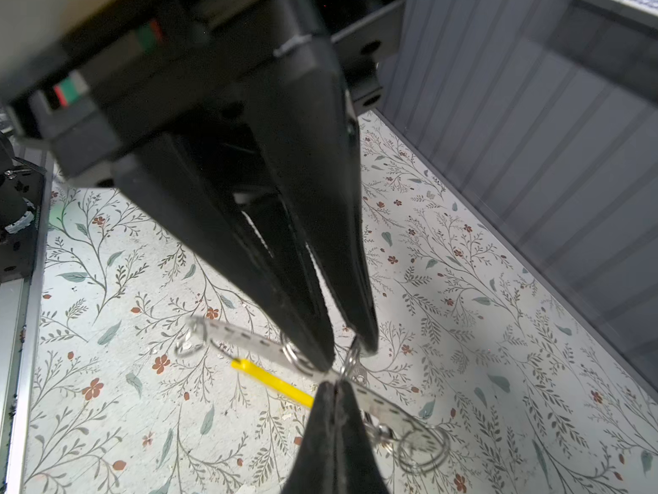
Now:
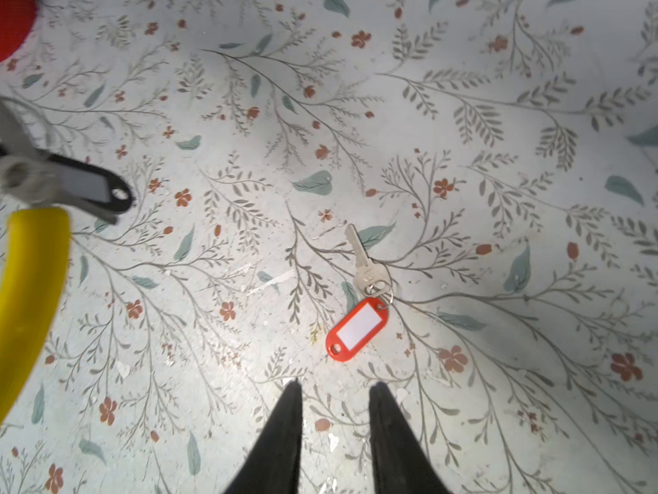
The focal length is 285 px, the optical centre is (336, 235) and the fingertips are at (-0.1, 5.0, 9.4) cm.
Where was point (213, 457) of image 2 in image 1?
[221, 429]
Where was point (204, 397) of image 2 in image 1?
[233, 388]
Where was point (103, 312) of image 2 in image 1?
[190, 303]
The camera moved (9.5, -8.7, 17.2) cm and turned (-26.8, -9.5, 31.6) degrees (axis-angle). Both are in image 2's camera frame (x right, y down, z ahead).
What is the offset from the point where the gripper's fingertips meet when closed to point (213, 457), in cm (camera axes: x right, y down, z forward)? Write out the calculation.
Same point in image 1: (221, 429)
Lens distortion: small
With the camera's turn undone = (221, 429) rotated by (26.8, 9.5, -31.6) degrees = (349, 287)
Shift in y = 287 - 457 = -170 px
Pixels from centre = 287 - 235 = 52 px
Depth = (focal length * move down - pixels from centre * move ahead) / shift = (285 * (-8.7) - 52 * 17.2) / (-170) = (-2479.5 - 894.4) / (-170) = -3373.9 / (-170) = 19.8 cm
Right of the camera ≈ -8.5 cm
Down from the camera ≈ 14.5 cm
Offset = (right, down, depth) - fingertips = (-8.5, 14.5, 19.8) - (-0.1, 5.0, 9.4) = (-8.4, 9.5, 10.4) cm
Would the fingertips close on that exact spot? no
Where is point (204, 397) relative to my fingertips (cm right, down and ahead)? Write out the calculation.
Same point in image 1: (233, 388)
Lens distortion: small
With the camera's turn undone = (233, 388) rotated by (26.8, 9.5, -31.6) degrees = (339, 259)
Shift in y = 259 - 397 = -138 px
Pixels from centre = 259 - 235 = 24 px
Depth = (focal length * move down - pixels from centre * move ahead) / shift = (285 * (-8.7) - 24 * 17.2) / (-138) = (-2479.5 - 412.8) / (-138) = -2892.3 / (-138) = 21.0 cm
Right of the camera ≈ -9.7 cm
Down from the camera ≈ 11.2 cm
Offset = (right, down, depth) - fingertips = (-9.7, 11.2, 21.0) - (-0.1, 5.0, 9.4) = (-9.6, 6.2, 11.6) cm
Would the fingertips close on that exact spot? no
